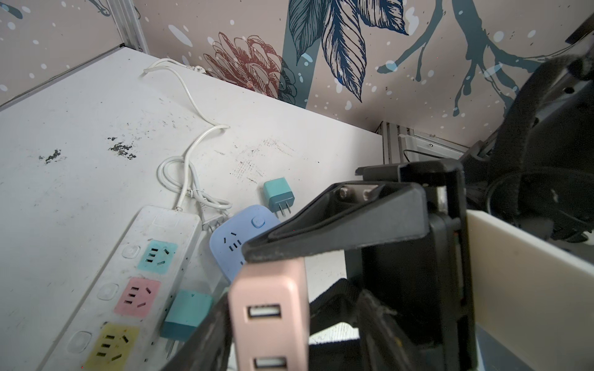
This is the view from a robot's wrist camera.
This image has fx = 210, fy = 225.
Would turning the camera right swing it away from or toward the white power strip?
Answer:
away from
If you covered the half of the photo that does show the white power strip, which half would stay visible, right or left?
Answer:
right
